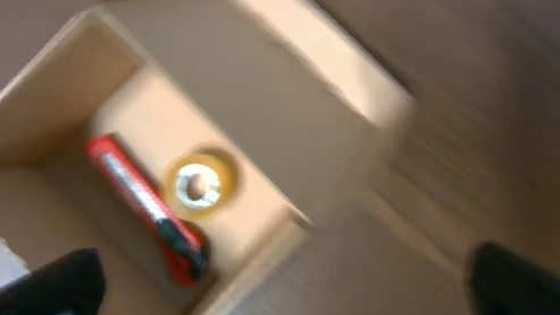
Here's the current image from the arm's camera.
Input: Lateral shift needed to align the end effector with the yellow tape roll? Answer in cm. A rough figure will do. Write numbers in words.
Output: Left: six centimetres.
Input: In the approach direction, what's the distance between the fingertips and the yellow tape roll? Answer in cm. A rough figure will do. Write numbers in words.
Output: Nineteen centimetres.
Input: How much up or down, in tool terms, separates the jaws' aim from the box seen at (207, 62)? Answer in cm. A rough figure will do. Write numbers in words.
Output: Up: two centimetres.
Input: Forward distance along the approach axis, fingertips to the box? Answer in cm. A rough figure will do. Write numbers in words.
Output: Seventeen centimetres.
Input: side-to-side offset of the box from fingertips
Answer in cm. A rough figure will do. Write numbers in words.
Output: Left: five centimetres.
